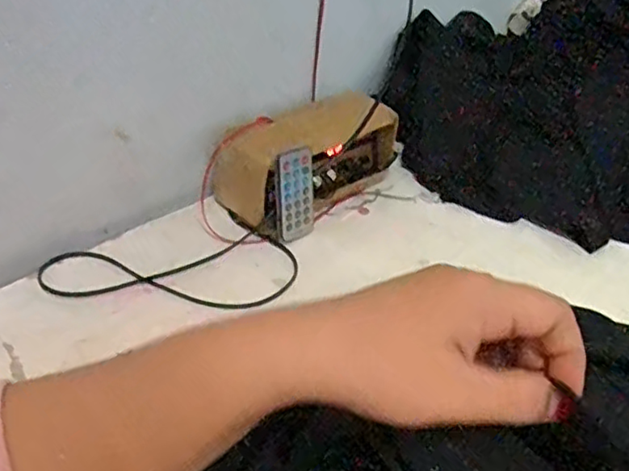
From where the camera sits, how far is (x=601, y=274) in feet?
1.922

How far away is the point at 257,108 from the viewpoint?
0.638 meters

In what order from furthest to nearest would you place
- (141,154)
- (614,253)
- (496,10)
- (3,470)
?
(496,10), (614,253), (141,154), (3,470)

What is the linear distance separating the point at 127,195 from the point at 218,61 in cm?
14.4

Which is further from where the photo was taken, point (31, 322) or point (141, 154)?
point (141, 154)

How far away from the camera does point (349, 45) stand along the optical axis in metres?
0.717

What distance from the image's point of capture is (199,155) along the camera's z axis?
0.604 m

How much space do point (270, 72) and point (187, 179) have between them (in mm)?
133

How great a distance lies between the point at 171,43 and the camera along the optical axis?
51.3cm

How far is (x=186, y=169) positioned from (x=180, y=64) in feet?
0.345

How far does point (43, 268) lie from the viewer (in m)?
0.529

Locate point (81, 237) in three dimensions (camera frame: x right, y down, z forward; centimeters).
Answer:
(-20.3, 0.2, 55.4)

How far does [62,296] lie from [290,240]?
20.0 centimetres

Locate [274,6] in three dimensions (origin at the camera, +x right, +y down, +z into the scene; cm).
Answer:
(-3.7, -21.0, 58.0)

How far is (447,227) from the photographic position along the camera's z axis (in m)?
0.629

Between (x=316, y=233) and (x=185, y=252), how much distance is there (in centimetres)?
12.4

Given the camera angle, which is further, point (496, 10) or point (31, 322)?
point (496, 10)

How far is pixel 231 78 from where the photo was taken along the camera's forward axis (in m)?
0.590

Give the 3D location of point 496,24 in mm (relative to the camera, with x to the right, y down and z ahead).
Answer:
(263, -305, 916)

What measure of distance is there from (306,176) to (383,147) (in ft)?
0.396

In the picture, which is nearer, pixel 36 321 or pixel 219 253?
pixel 36 321

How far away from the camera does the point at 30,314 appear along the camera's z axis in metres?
0.496

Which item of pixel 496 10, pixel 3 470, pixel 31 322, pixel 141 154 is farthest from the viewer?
pixel 496 10
